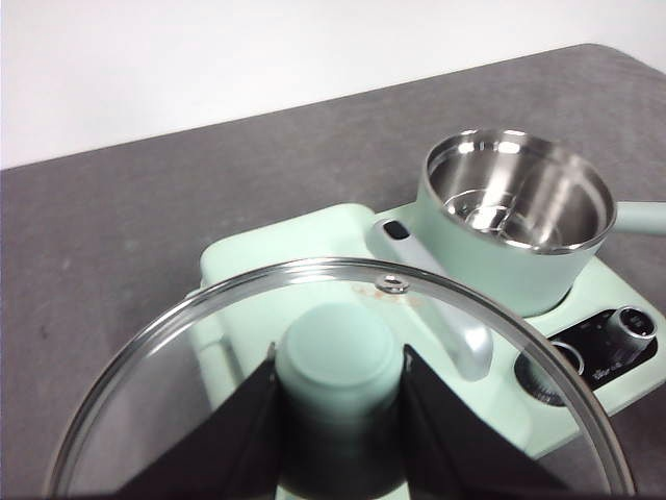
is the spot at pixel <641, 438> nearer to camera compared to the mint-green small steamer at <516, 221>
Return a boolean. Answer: true
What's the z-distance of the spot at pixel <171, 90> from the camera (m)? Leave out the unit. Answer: 0.628
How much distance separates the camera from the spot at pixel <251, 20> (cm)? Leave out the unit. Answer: 61.7
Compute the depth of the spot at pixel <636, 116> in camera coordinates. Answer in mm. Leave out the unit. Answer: 765
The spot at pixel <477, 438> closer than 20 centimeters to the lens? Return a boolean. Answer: true
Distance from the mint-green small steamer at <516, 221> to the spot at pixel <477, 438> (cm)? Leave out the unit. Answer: 41.8
